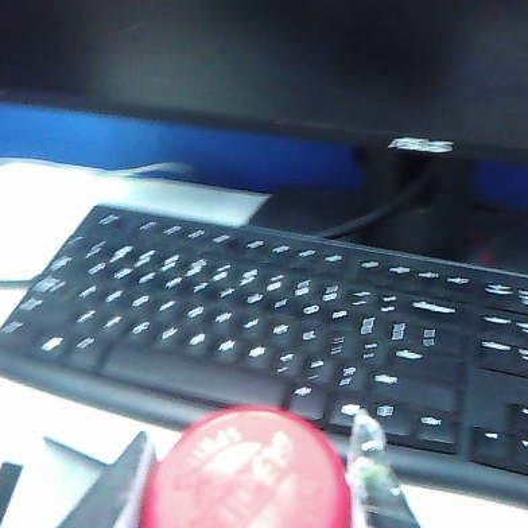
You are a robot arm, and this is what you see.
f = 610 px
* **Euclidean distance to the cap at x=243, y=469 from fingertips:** 0.4 in
